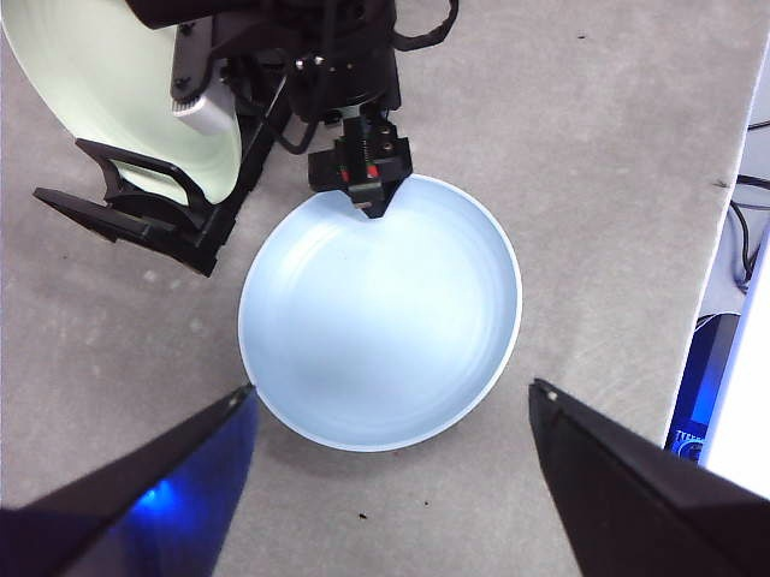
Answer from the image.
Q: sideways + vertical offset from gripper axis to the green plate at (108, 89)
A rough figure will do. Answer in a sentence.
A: It's 22 cm to the left and 7 cm up in the gripper's frame.
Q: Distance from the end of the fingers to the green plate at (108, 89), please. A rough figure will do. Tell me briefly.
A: My estimate: 41 cm.
